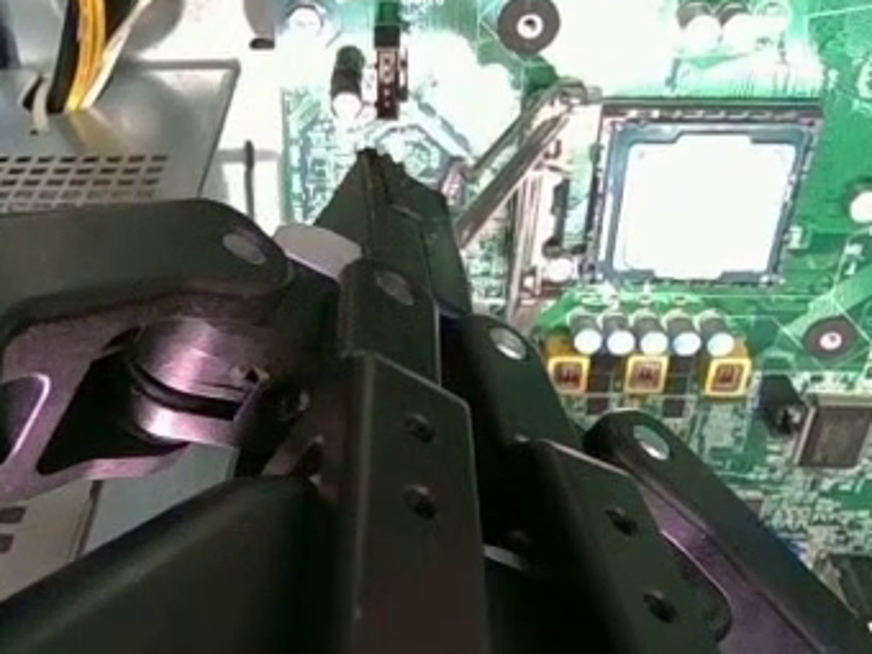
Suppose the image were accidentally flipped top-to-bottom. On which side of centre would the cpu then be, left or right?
Right
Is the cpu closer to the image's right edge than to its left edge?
Yes
